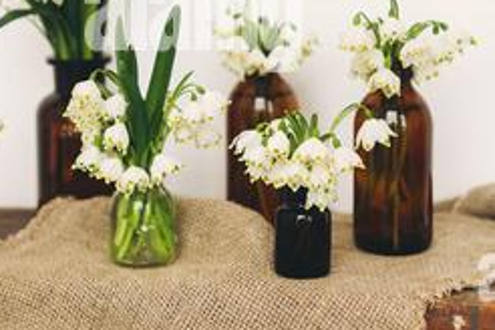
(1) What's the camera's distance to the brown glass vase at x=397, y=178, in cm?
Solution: around 155.1 centimeters
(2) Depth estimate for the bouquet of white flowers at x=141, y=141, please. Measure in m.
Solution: around 1.529 meters
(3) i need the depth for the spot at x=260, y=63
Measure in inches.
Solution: around 63.7 inches
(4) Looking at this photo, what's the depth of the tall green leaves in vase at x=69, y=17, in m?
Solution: around 1.670 meters
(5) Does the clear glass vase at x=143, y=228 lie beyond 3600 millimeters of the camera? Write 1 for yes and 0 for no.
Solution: 0
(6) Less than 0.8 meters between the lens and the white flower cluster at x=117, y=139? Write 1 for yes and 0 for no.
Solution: 0
